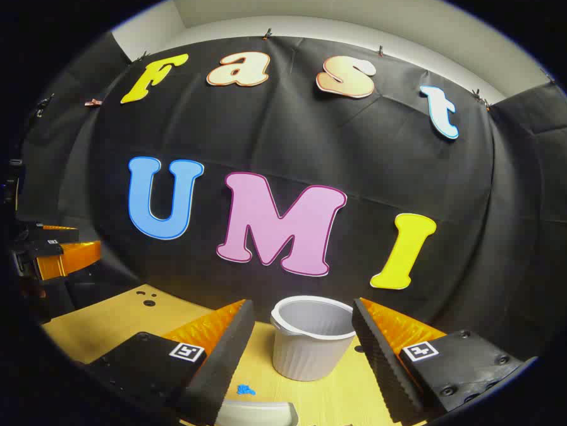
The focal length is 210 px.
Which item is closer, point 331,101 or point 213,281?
point 331,101

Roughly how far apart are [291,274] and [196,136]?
57.8cm

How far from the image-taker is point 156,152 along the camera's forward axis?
21.88 inches

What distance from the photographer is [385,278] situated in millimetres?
560

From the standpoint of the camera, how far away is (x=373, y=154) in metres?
0.525

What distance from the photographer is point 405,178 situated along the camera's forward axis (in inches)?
20.69

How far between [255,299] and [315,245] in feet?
1.008

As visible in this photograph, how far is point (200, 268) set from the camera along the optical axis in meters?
0.634

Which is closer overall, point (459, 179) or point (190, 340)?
point (190, 340)

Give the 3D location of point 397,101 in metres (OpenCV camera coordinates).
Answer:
(0.374, -0.433, 0.503)

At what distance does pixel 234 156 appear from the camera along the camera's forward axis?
55.8 centimetres

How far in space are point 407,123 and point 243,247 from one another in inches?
27.33

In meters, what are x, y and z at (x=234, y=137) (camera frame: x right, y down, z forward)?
(-0.148, -0.251, 0.550)

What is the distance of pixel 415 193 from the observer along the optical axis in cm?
52.8

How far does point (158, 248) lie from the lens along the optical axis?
63.2cm

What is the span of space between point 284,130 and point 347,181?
24.6 centimetres
